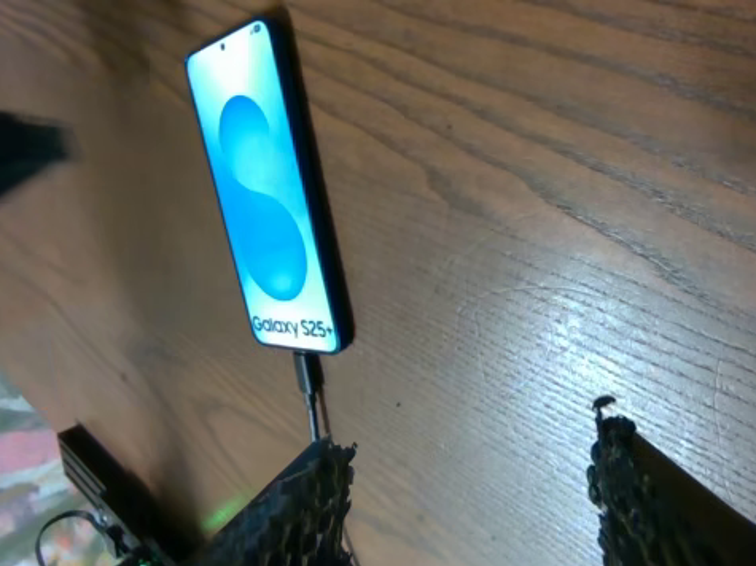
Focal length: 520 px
how long is the thing, the phone near (244, 78)
(Unit: metres) 0.153
